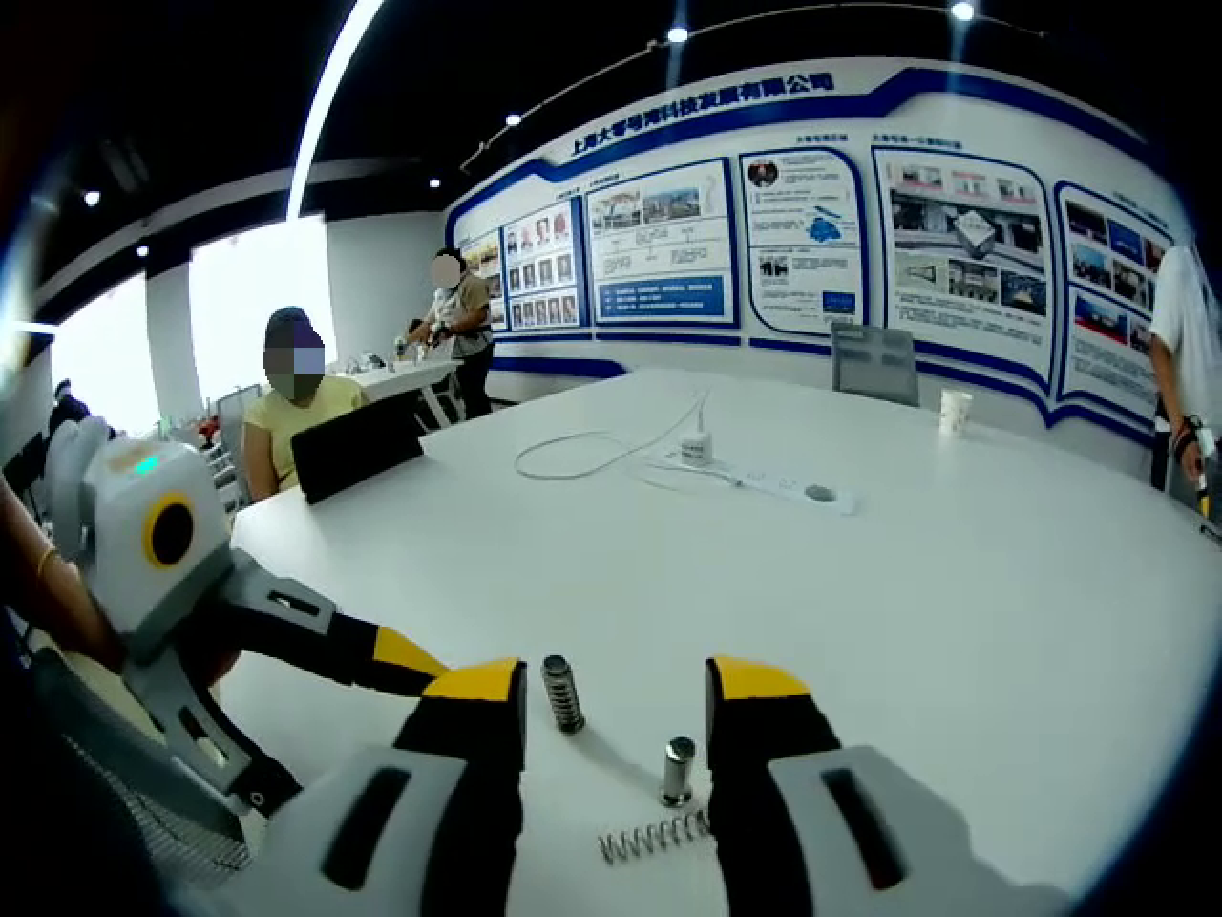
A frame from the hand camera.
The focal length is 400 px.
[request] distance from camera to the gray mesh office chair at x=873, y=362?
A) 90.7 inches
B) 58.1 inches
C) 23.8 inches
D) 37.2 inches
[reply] B
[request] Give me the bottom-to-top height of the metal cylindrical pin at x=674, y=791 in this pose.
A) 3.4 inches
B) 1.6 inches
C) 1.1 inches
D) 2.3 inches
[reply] D
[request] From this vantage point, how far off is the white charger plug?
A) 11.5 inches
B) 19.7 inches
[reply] B
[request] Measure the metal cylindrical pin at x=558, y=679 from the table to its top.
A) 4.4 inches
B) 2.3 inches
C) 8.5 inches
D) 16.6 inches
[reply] B
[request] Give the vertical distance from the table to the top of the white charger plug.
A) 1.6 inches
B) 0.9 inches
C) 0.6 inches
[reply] A
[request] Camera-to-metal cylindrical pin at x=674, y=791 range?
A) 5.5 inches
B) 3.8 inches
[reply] A
